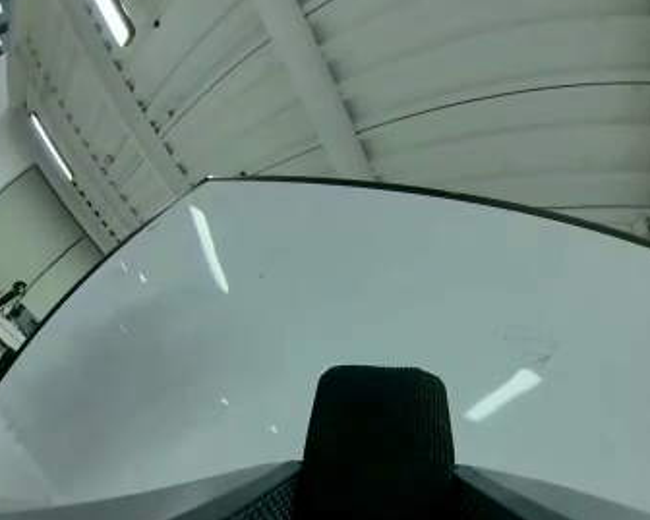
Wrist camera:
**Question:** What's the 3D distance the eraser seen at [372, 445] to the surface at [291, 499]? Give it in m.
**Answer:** 0.036 metres

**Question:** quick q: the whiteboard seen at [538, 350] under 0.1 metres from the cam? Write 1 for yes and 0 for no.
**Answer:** 0

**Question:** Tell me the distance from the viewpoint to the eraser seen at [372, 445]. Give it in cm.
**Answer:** 9.0 centimetres

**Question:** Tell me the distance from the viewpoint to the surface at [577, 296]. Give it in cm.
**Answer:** 23.6 centimetres

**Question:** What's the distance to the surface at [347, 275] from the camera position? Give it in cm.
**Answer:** 33.3 centimetres

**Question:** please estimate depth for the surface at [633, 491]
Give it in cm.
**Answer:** 8.9 centimetres

